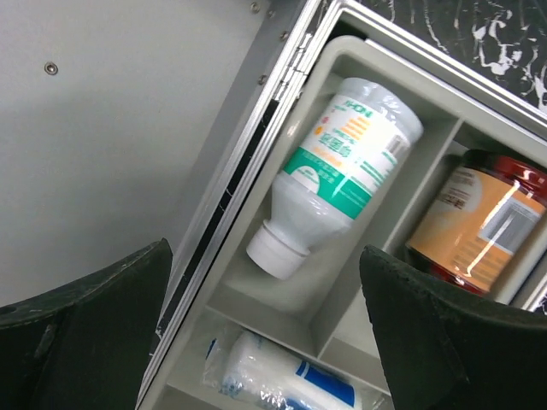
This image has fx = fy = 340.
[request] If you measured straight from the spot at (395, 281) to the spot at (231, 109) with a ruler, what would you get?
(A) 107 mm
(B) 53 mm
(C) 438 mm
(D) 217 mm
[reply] (A) 107 mm
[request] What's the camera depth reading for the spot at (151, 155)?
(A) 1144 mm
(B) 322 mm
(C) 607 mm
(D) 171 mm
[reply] (D) 171 mm
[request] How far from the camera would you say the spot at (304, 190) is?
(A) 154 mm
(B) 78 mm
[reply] (A) 154 mm
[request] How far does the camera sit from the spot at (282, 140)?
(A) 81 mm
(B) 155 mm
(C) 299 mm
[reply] (B) 155 mm
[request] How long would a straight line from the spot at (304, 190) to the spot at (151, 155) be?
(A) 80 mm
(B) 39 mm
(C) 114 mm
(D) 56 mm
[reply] (A) 80 mm
